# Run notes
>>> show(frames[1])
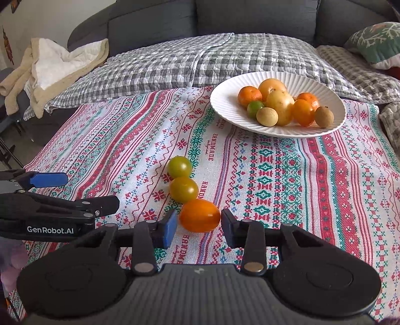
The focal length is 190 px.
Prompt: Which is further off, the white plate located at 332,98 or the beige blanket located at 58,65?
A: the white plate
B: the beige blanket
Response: B

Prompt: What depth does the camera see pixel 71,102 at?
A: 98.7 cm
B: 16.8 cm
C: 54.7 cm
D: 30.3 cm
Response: C

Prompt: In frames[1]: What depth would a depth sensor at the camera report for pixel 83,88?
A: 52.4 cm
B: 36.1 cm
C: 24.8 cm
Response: A

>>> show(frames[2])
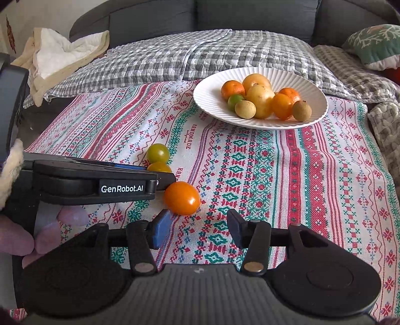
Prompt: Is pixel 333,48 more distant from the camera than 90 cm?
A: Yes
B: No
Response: B

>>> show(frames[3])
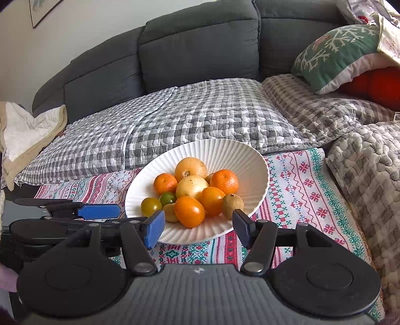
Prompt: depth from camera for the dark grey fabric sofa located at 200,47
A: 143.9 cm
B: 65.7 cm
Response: B

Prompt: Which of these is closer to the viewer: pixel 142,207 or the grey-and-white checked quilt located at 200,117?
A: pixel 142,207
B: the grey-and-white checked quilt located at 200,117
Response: A

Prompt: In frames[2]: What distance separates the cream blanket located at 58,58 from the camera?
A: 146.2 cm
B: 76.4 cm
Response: B

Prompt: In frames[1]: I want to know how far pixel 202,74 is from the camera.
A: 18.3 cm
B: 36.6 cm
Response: B

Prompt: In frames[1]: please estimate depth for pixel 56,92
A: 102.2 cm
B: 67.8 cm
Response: B

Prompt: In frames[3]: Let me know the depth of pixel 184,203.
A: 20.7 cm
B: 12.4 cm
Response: A

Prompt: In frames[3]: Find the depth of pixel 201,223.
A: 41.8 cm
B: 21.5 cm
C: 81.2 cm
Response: B

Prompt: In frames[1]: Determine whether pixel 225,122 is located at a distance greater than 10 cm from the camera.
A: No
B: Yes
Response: B

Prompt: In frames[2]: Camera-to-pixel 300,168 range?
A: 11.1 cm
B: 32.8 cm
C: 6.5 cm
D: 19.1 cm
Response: D

